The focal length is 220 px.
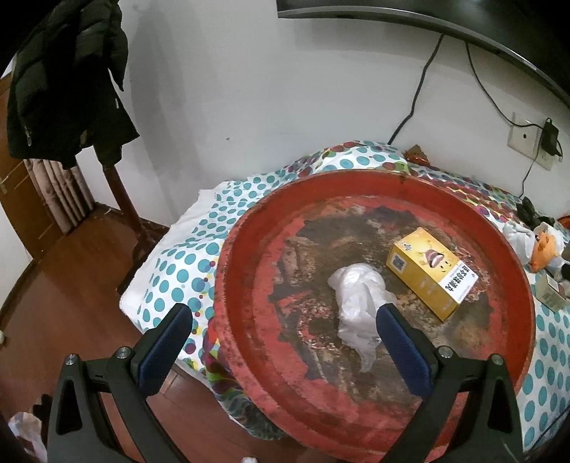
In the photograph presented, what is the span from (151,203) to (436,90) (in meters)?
1.234

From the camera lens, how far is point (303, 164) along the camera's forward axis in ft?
1.631

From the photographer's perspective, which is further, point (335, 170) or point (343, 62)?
point (343, 62)

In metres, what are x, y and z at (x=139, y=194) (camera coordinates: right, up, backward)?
(-0.802, 0.263, -0.997)

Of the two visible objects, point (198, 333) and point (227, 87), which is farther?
point (227, 87)

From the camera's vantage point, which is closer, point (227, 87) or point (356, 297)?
point (356, 297)

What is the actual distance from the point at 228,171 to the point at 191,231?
0.841 ft

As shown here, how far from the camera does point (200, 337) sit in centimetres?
30.2

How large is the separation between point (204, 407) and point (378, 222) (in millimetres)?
802

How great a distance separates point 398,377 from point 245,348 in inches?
4.57

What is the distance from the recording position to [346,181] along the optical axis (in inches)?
11.20

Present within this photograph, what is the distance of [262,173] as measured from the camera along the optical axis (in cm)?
60.4

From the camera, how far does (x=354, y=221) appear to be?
255mm

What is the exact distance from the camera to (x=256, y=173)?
61.3cm

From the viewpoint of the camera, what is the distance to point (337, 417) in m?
0.107

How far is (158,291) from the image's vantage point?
330mm

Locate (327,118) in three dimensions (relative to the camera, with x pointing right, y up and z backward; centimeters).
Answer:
(9.6, 27.7, -43.0)
